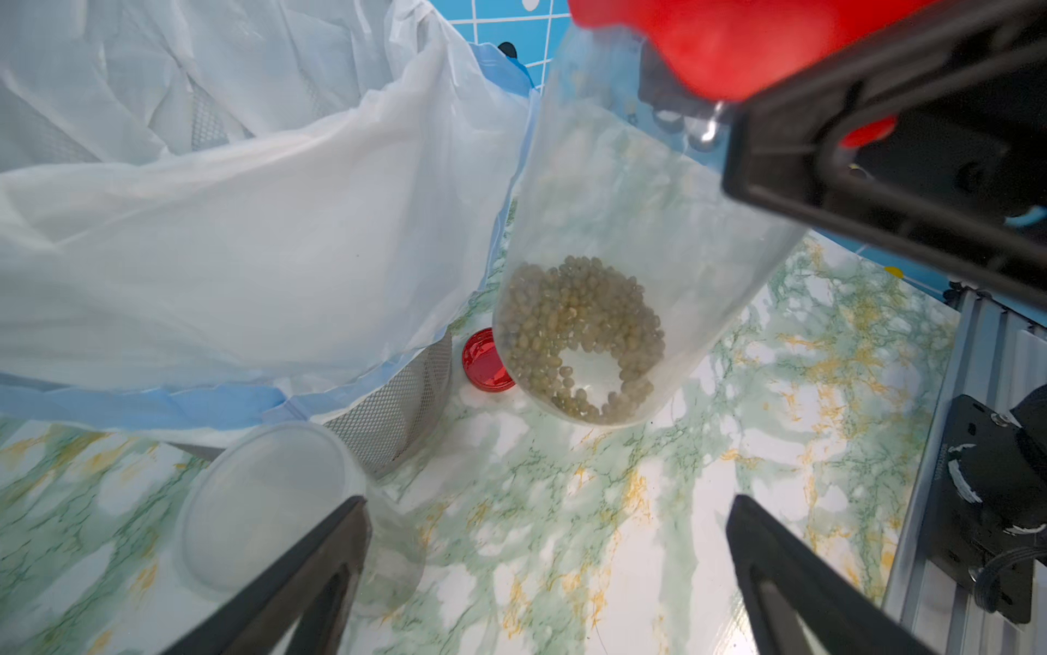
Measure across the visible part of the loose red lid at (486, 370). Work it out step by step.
Actual size ≈ 6.1 cm
Edge pixels: (472, 336), (496, 392)
Size in pixels = √((496 - 472)² + (392 - 336)²) = 61 px
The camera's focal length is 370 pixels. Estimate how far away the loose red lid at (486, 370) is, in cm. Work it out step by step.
Distance = focal length × actual size / size in pixels = 370 × 6.1 / 61 = 37.0 cm
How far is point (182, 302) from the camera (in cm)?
10.4
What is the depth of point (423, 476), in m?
0.306
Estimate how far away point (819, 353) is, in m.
0.430
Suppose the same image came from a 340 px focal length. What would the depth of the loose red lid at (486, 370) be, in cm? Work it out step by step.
Distance = focal length × actual size / size in pixels = 340 × 6.1 / 61 = 34.0 cm
